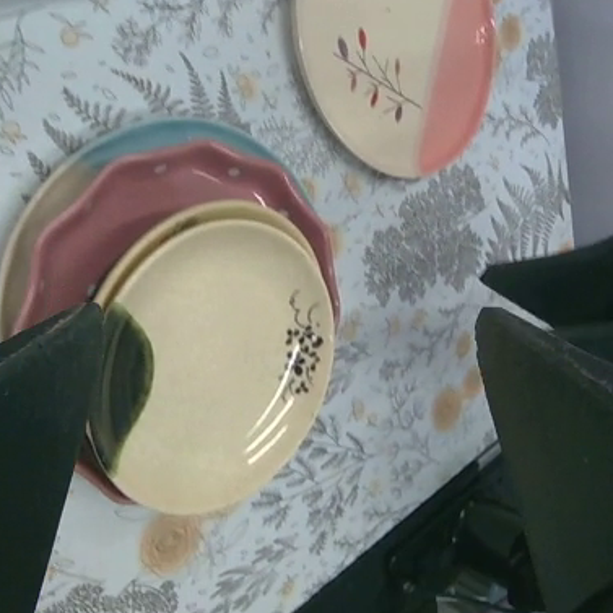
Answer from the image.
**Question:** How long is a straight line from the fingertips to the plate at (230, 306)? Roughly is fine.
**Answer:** about 191 mm

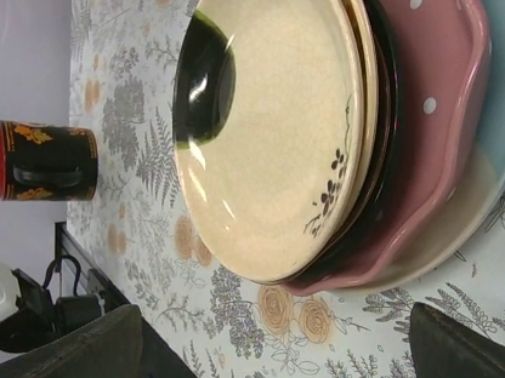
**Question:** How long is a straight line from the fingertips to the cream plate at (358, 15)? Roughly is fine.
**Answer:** about 110 mm

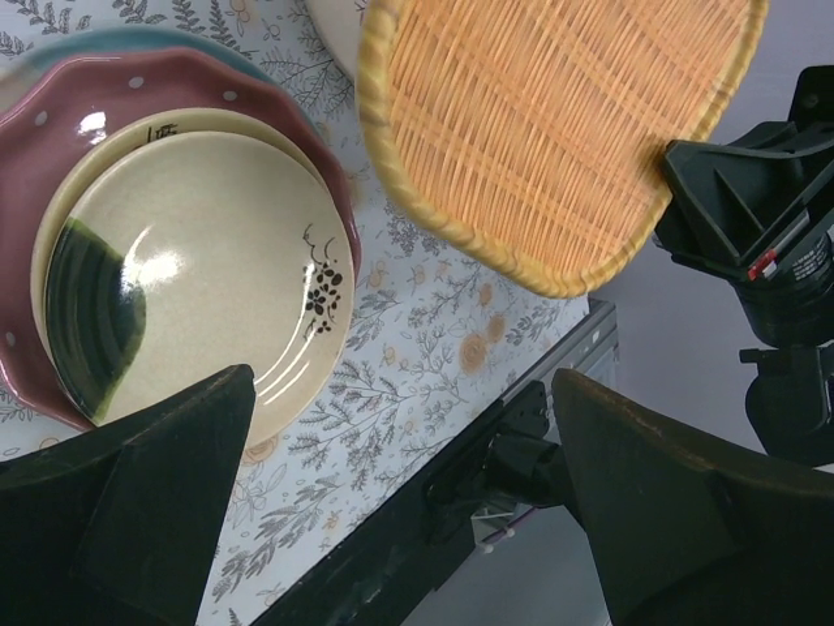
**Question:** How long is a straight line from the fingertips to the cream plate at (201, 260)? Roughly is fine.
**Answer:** about 136 mm

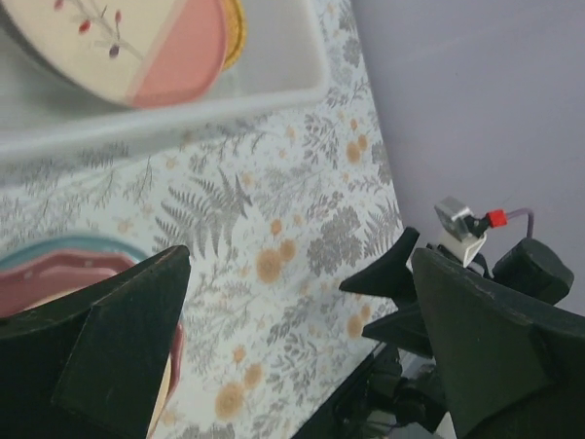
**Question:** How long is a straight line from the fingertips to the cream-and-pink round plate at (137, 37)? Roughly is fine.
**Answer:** about 301 mm

